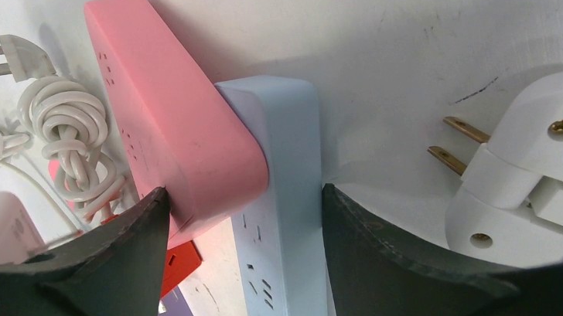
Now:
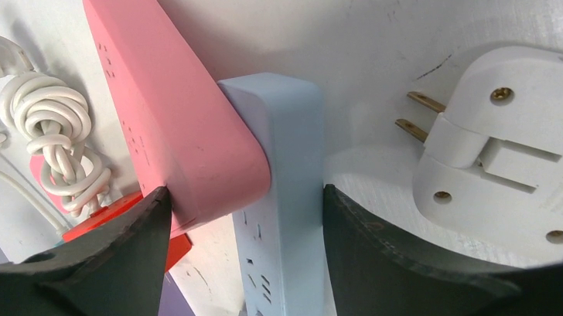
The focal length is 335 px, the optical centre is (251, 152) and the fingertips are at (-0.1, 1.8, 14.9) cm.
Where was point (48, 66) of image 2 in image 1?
[70, 71]
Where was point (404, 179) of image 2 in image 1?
[436, 215]
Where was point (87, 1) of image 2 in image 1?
[89, 11]
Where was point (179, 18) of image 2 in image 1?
[181, 29]
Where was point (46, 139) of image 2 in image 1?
[62, 144]
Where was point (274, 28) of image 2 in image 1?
[288, 39]
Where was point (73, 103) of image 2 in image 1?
[90, 109]
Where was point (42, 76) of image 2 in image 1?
[63, 81]
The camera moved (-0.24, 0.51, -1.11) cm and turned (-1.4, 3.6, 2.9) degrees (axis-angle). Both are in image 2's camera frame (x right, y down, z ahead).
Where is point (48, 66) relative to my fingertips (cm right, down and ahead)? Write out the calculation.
In image 1: (70, 71)
Lens distortion: small, but there's too little parallax to triangulate reliably
Estimated depth ≈ 26.8 cm
Right of the camera ≈ -16.5 cm
Down from the camera ≈ -7.0 cm
Offset = (right, down, depth) - fingertips = (-16.5, -7.0, 26.8) - (-0.1, 1.8, 14.9) = (-16.4, -8.8, 11.9) cm
Between the fingers? no
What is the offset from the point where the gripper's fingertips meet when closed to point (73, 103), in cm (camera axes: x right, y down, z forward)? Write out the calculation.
In image 1: (90, 109)
Lens distortion: small, but there's too little parallax to triangulate reliably
Estimated depth ≈ 24.5 cm
Right of the camera ≈ -13.2 cm
Down from the camera ≈ -3.6 cm
Offset = (right, down, depth) - fingertips = (-13.2, -3.6, 24.5) - (-0.1, 1.8, 14.9) = (-13.1, -5.4, 9.6) cm
Between the fingers? no
